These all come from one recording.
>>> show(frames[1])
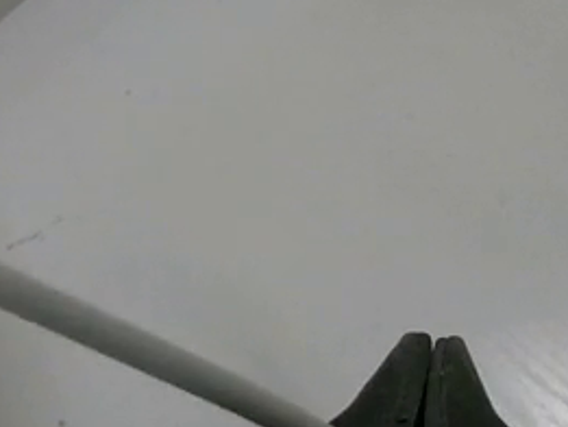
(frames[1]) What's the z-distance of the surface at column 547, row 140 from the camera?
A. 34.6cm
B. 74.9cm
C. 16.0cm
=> A
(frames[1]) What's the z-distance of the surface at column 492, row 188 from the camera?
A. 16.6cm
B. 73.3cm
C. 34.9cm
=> C
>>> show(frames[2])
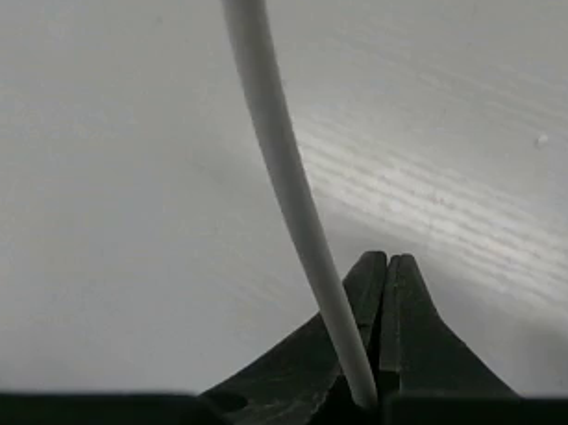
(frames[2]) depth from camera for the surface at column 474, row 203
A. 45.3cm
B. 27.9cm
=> B
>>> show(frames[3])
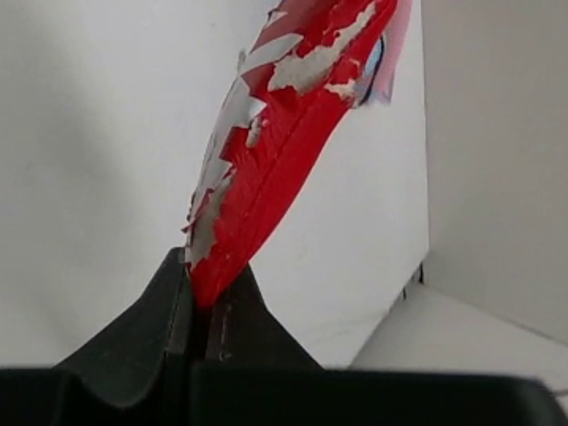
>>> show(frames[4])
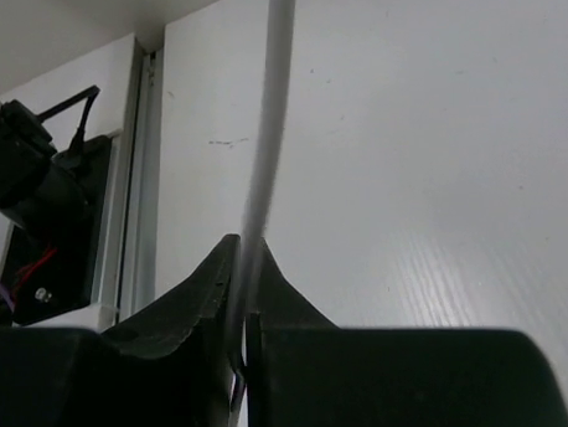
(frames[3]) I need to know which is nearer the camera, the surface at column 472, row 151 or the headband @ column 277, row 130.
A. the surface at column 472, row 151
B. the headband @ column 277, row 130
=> B
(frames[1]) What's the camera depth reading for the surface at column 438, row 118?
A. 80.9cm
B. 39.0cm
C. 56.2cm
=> B
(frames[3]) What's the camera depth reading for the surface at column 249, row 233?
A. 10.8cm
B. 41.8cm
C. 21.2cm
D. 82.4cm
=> A
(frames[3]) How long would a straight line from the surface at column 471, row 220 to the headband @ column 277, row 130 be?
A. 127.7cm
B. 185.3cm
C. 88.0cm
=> C
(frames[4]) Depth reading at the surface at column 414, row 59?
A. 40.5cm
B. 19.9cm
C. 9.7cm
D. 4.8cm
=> A
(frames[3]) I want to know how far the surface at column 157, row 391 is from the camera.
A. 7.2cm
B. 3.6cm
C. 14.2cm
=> A
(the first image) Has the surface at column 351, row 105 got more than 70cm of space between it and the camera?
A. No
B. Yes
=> A
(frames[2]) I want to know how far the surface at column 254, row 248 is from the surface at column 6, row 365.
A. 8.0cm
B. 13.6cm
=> B
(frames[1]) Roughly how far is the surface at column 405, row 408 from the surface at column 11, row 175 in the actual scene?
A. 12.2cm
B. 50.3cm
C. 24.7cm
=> B
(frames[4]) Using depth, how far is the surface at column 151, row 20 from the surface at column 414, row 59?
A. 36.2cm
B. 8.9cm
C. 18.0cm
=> A
